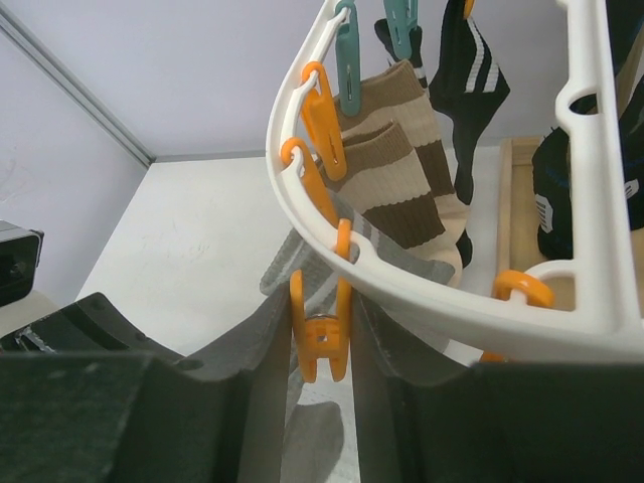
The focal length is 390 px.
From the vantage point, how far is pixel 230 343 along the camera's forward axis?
9.3 centimetres

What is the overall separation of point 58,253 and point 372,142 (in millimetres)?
855

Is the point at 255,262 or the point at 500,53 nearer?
the point at 500,53

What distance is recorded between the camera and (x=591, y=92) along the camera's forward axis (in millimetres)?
151

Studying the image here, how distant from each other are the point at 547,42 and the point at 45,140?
2.938 feet

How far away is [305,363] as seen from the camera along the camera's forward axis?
0.479 feet

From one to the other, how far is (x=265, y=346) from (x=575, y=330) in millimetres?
77

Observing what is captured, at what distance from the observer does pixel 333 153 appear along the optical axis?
239 mm

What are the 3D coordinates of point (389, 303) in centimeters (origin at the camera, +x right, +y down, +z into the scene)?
(1.9, 1.8, 12.2)

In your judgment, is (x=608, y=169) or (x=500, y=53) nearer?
(x=608, y=169)

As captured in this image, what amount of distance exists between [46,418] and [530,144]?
0.704 metres

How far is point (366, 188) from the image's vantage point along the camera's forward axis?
0.264 metres

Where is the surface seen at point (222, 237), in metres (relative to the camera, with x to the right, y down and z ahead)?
(-0.194, -0.010, 0.770)

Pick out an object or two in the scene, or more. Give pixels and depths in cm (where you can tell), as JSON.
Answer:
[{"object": "beige-brown striped sock", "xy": [403, 191], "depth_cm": 27.3}, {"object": "black sock", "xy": [473, 70]}, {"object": "orange clip", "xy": [322, 337], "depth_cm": 14.1}]

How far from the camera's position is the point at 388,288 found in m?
0.118

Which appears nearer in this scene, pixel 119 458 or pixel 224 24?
pixel 119 458

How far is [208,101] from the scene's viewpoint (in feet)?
2.599

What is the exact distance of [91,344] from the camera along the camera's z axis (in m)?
0.202
